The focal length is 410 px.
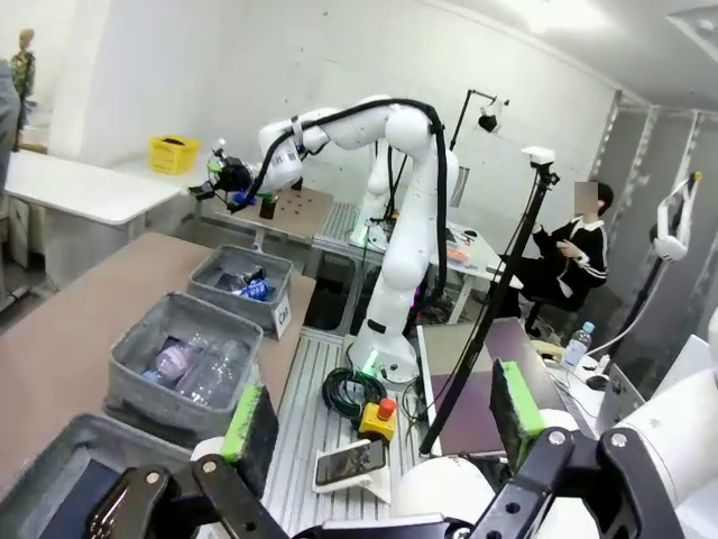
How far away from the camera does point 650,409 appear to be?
10.40 inches

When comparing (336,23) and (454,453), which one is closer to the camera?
(454,453)

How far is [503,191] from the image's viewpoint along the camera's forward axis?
3258 mm

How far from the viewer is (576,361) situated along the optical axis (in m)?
1.116

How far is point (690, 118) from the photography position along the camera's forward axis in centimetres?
198.3

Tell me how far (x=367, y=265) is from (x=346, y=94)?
1.676 metres

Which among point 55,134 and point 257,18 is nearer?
point 55,134

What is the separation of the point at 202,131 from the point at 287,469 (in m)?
3.124

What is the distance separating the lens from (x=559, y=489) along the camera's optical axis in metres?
0.088

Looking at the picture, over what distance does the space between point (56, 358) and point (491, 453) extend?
915 millimetres

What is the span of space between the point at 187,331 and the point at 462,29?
10.093ft

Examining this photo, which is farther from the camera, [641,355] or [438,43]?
[438,43]

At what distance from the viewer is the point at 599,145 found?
9.994ft

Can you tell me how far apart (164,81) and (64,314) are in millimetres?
2124

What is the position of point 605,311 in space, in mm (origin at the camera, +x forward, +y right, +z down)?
(2715, 1879, 271)

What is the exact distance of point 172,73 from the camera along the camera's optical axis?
228.3cm

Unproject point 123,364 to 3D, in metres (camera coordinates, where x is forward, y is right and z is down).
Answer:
(0.589, -0.393, 0.147)

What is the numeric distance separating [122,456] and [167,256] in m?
0.708

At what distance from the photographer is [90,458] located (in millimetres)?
460

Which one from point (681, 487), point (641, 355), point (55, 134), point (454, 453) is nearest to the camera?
point (681, 487)

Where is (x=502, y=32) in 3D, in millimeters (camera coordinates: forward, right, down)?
(2716, 1143, -1956)

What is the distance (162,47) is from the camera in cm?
202.1

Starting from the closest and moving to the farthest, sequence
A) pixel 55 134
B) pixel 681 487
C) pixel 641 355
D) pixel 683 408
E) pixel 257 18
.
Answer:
pixel 681 487
pixel 683 408
pixel 55 134
pixel 641 355
pixel 257 18
